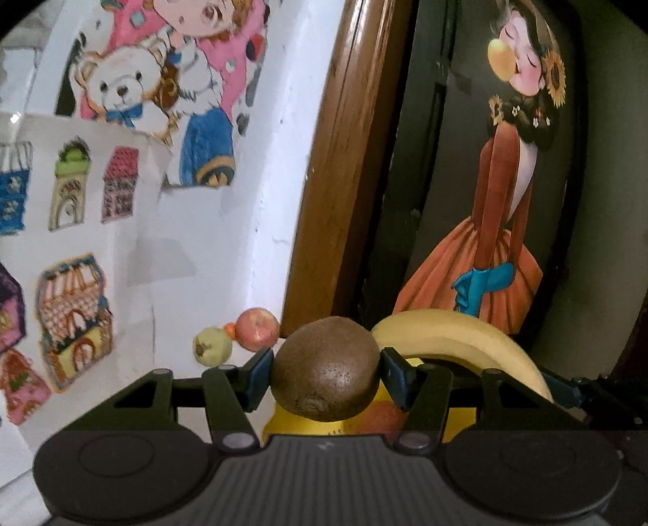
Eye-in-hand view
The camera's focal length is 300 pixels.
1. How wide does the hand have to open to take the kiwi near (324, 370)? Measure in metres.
Best guess: 0.049 metres.
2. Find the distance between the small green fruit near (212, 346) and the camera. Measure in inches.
Approximately 14.3 inches.
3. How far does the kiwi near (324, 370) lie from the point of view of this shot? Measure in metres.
The camera is 0.121 metres from the kiwi near (324, 370).
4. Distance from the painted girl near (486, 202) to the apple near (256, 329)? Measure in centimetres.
They're about 64.4 centimetres apart.
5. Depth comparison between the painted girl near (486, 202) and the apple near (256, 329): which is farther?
the painted girl
